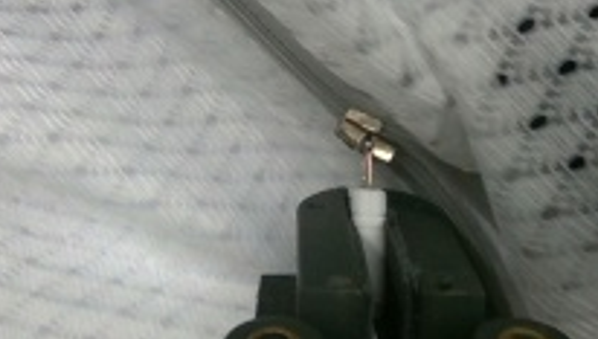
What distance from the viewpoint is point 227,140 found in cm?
11.4

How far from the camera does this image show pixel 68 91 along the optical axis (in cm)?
11.9

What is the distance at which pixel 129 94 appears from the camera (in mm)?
117

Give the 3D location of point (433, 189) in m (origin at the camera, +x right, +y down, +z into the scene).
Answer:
(0.022, 0.003, 0.100)

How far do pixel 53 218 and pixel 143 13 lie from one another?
0.042 metres

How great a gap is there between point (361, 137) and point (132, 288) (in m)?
0.051

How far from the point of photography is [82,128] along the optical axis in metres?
0.117

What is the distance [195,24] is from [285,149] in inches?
1.19

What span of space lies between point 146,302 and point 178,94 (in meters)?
0.039

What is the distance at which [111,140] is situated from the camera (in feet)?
0.382

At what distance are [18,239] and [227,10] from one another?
2.28 inches

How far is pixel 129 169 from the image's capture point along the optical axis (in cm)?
11.5

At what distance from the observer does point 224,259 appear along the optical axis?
4.43 inches

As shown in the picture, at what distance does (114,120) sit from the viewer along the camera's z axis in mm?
117

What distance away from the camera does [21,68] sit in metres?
0.121

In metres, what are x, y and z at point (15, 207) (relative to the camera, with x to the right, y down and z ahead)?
(-0.054, 0.007, 0.120)

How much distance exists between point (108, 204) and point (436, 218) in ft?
0.206

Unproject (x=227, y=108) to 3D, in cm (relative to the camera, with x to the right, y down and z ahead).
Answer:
(-1.3, -1.1, 11.5)
